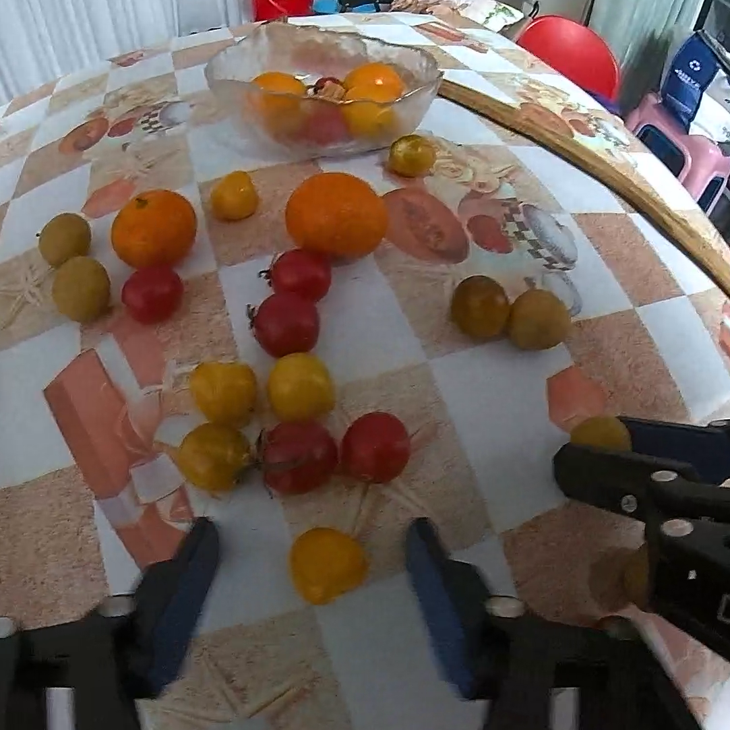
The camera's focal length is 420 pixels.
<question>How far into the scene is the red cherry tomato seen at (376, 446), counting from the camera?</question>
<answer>about 11.7 cm</answer>
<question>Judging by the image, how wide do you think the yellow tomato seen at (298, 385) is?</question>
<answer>about 2.0 cm</answer>
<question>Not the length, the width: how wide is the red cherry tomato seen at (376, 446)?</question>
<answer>about 2.0 cm</answer>
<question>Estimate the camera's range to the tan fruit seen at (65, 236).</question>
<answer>about 14.9 cm</answer>
